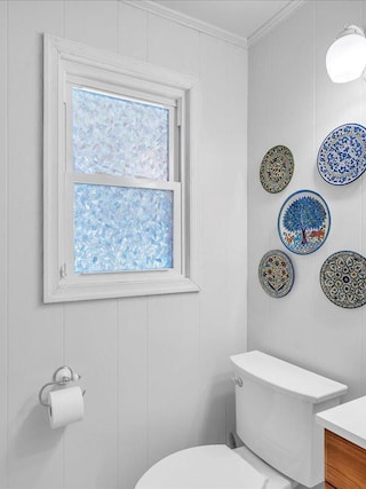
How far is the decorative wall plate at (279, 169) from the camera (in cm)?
164.6
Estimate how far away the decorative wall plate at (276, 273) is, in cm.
164.9
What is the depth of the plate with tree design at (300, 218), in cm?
152.0
